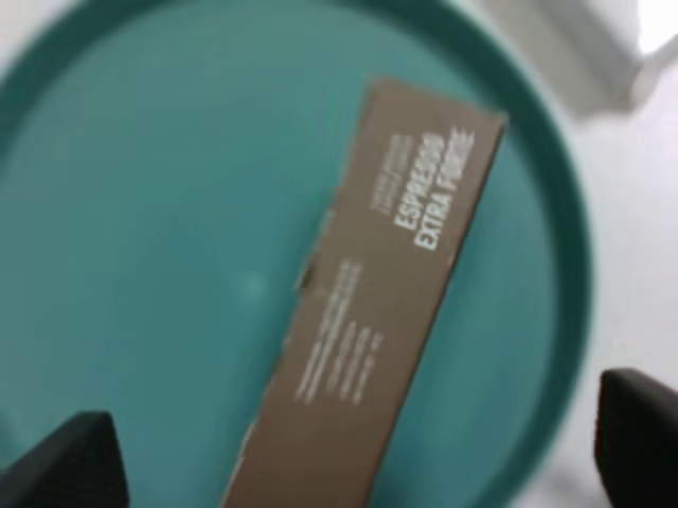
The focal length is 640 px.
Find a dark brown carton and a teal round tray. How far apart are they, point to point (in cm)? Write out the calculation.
Dark brown carton: pixel (375, 277), depth ≈ 14.4 cm
Teal round tray: pixel (177, 132), depth ≈ 21.5 cm
Gap in the image plane ≈ 7.7 cm
Depth gap = 21.5 − 14.4 = 7.1 cm
Total distance = √(gap in the image plane² + depth gap²) = √(7.7² + 7.1²) = 10.5 cm
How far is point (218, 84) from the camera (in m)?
0.21
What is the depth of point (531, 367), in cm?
20.0
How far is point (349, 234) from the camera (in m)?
0.14
